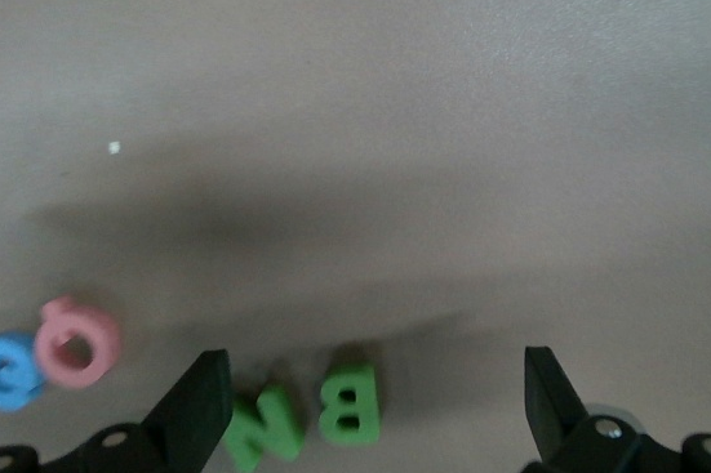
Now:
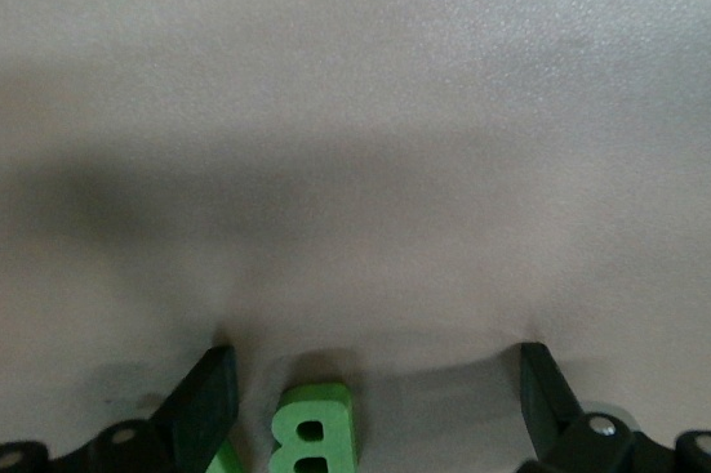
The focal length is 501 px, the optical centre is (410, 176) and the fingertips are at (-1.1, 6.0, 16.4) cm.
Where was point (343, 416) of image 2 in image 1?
[370, 386]
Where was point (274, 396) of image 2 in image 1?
[321, 372]
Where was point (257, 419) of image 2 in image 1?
[309, 387]
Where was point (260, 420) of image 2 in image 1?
[311, 388]
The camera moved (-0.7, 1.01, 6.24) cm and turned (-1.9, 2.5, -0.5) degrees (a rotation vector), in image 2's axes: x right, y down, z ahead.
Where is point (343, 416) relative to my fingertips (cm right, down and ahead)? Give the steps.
Same point in image 1: (370, 386)
Lens distortion: small
Corrected for the turn = (370, 386) rotated by (1.9, -2.5, 0.5) degrees = (347, 367)
Disparity in y = 367 - 416 = -49 px
Pixels from centre = 367 - 176 = 191 px
Depth = (focal length × move down - pixels from centre × move ahead) / disparity = (501 × 1.01 - 191 × 6.24) / (-49) = (506.01 - 1191.84) / (-49) = -685.83 / (-49) = 14.0 cm
Right of the camera = (x - centre x) × depth / focal length = (343 - 410) × 14.0 / 501 = -1.9 cm
Down from the camera = (y - centre y) × depth / focal length = (416 - 176) × 14.0 / 501 = 6.7 cm
Offset = (right, down, depth) - fingertips = (-1.9, 6.7, 14.0) - (-1.1, 6.0, 16.4) = (-0.8, 0.7, -2.4) cm
Between the fingers? yes
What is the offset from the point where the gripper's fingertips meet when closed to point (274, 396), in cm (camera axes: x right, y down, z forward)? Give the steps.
Same point in image 1: (321, 372)
Lens distortion: small
Corrected for the turn = (321, 372) rotated by (1.9, -2.5, 0.5) degrees = (298, 354)
Disparity in y = 354 - 396 = -42 px
Pixels from centre = 354 - 176 = 178 px
Depth = (focal length × move down - pixels from centre × move ahead) / disparity = (501 × 1.01 - 178 × 6.24) / (-42) = (506.01 - 1110.72) / (-42) = -604.71 / (-42) = 14.4 cm
Right of the camera = (x - centre x) × depth / focal length = (274 - 410) × 14.4 / 501 = -3.9 cm
Down from the camera = (y - centre y) × depth / focal length = (396 - 176) × 14.4 / 501 = 6.3 cm
Offset = (right, down, depth) - fingertips = (-3.9, 6.3, 14.4) - (-1.1, 6.0, 16.4) = (-2.8, 0.3, -2.0) cm
Between the fingers? maybe
